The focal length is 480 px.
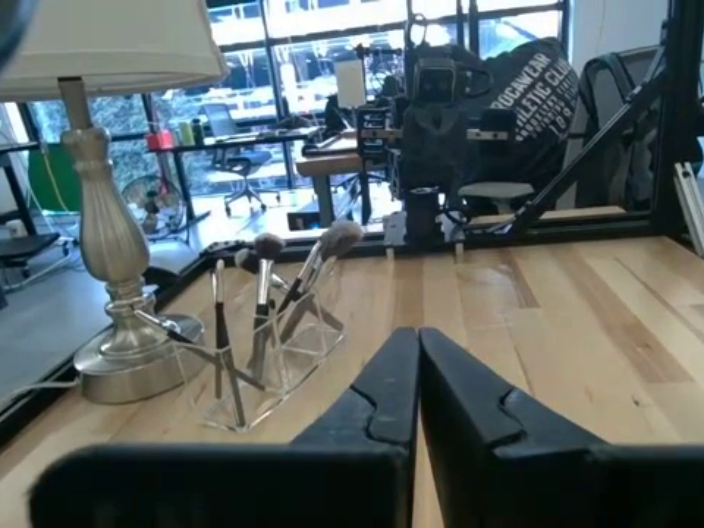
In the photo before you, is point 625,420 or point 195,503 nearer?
point 195,503

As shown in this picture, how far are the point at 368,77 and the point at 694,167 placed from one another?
2354 millimetres

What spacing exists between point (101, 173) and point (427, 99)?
36.7 centimetres

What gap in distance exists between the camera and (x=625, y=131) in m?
0.66

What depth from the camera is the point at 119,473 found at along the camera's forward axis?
0.04 metres

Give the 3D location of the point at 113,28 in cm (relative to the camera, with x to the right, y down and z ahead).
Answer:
(-16.5, -16.3, 33.6)

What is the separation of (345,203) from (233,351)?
7.244 feet

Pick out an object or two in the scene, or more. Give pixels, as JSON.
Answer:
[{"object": "clear organizer", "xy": [288, 349]}]

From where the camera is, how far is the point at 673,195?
66.1 centimetres

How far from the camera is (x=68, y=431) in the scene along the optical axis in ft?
1.40

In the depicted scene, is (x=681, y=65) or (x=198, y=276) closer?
(x=681, y=65)

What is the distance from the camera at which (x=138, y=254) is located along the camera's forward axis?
469 mm

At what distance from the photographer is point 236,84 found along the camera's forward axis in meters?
4.47

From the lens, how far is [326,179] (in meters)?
2.01

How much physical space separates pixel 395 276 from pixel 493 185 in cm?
83.9

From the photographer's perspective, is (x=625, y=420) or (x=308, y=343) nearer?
(x=625, y=420)

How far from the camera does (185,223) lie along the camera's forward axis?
14.792ft

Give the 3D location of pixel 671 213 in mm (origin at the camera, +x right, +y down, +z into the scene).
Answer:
(469, -75, 671)
